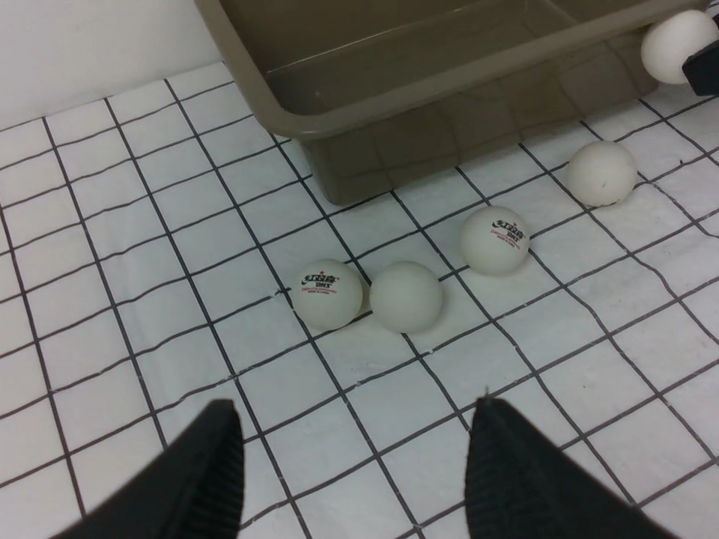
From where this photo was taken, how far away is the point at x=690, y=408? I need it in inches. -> 13.6 in.
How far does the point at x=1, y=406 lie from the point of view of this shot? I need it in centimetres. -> 36.5 cm.
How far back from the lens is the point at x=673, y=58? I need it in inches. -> 14.9 in.
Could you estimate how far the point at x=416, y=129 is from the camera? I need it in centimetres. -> 37.3 cm.
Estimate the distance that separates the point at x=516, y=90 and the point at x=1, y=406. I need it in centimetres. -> 33.2 cm.
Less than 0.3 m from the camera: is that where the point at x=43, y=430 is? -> Nope.
